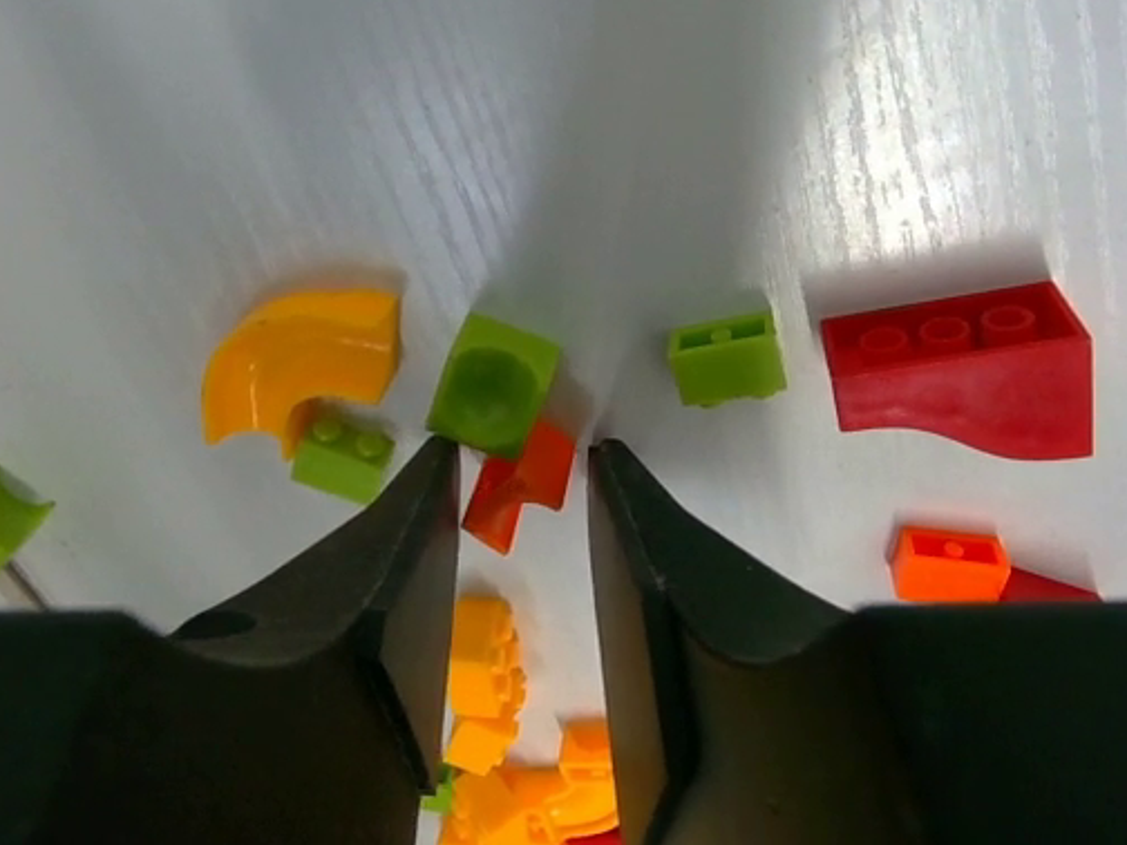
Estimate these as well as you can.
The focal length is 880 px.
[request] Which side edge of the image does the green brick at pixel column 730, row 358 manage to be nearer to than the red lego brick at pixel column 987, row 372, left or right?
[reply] left
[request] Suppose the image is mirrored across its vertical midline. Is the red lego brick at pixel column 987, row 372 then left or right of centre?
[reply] left
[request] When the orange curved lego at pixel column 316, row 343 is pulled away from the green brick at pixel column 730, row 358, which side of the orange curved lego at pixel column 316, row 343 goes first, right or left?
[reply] left
